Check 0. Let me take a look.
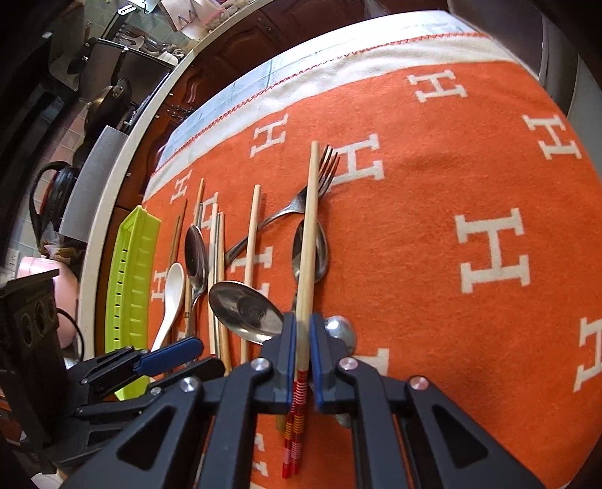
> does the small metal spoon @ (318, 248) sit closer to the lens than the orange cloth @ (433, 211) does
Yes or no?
No.
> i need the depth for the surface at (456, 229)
The depth is 10.8 centimeters.
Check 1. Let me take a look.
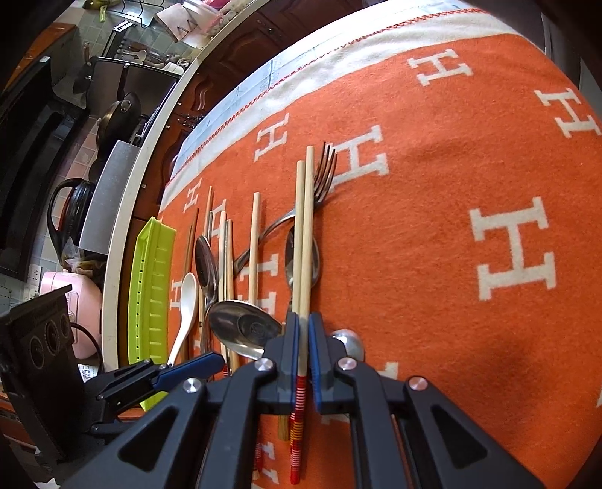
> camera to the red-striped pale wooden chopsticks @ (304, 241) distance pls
Somewhere near 13.5 centimeters.
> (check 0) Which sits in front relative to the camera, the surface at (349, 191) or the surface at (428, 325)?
Going with the surface at (428, 325).
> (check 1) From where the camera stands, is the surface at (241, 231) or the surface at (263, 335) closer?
The closer one is the surface at (263, 335).
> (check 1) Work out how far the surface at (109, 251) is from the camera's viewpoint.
Approximately 39.1 centimeters.
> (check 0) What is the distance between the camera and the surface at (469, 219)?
Depth: 10.4 centimeters.
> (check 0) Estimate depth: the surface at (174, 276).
Its depth is about 22.9 centimeters.
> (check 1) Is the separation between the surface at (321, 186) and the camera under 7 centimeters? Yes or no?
No.
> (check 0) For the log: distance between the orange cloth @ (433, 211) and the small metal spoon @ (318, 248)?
Estimated: 7.6 centimeters.
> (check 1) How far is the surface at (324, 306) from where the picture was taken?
The camera is 13.4 centimeters from the surface at (324, 306).
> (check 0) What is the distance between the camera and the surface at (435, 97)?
Looks like 12.7 centimeters.
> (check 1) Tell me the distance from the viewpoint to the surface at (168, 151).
Looks like 56.0 centimeters.
